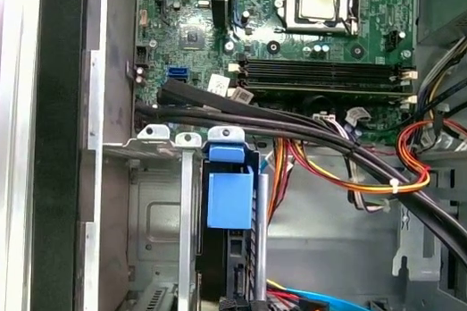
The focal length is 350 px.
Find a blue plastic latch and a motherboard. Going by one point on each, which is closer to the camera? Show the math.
Blue plastic latch: at (231, 190), depth ≈ 16.6 cm
Motherboard: at (292, 29), depth ≈ 30.6 cm
Depths: 16.6 < 30.6
Closer to the camera: blue plastic latch
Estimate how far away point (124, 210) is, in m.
0.300
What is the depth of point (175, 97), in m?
0.251
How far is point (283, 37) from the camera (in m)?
0.309
